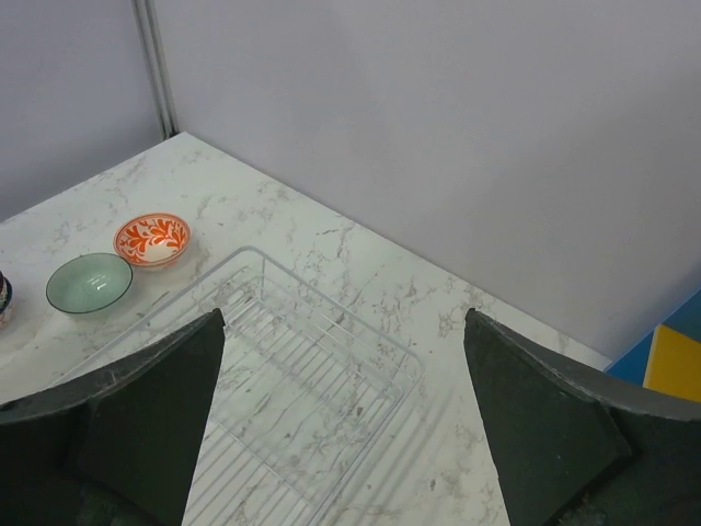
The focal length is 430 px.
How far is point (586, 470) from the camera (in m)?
0.07
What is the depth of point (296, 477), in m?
0.52
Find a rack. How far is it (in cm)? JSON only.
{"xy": [274, 384], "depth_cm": 60.0}
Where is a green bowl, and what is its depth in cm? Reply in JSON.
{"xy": [89, 282], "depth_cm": 64.9}
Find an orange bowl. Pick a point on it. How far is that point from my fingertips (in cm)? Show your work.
Where the fingertips would meet: pixel (342, 323), depth ≈ 14.9 cm
Orange bowl: pixel (152, 239), depth ≈ 72.6 cm
Forward = object depth - fingertip depth = 72.6 - 14.9 = 57.7 cm
Right of the fingertips ≈ -33.1 cm
Down from the fingertips ≈ -6.2 cm
Distance = √(forward² + right² + down²) = √(57.7² + (-33.1)² + (-6.2)²) = 66.8 cm
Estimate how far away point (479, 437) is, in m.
0.58
